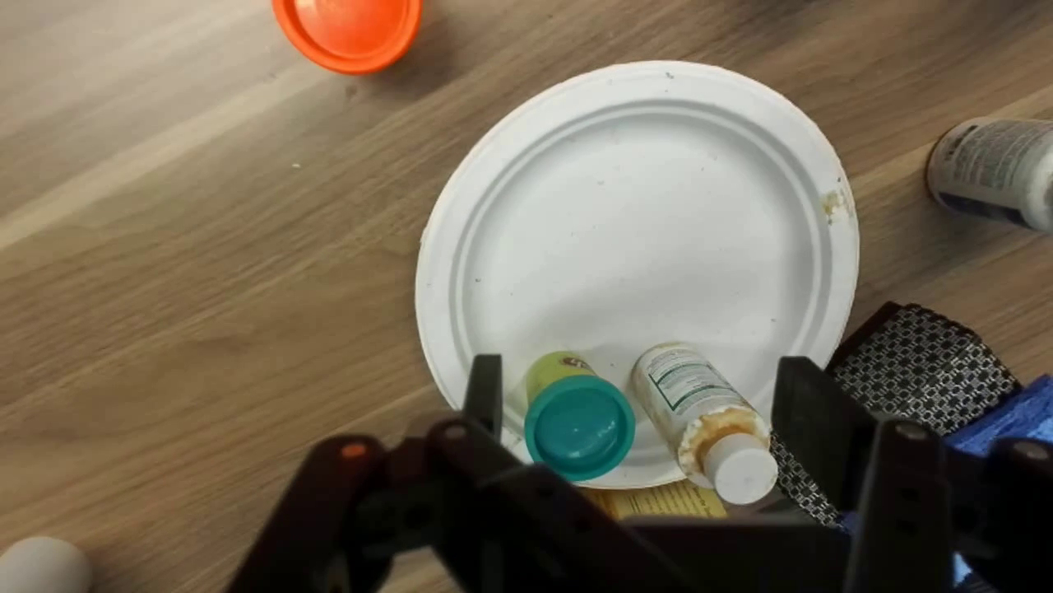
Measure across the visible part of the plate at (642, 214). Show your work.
Actual span ≈ 21.1 cm
Edges: (415, 281), (857, 218)
Apparent span = √((857 − 415)² + (281 − 218)²) = 446 px
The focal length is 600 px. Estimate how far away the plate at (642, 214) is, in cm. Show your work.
Depth = focal length × actual span / apparent span = 600 × 21.1 / 446 = 28.4 cm
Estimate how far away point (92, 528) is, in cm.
32.4
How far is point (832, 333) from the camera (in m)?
0.307
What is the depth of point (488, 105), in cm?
27.5
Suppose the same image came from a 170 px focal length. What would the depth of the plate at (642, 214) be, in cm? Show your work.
Depth = focal length × actual span / apparent span = 170 × 21.1 / 446 = 8.0 cm
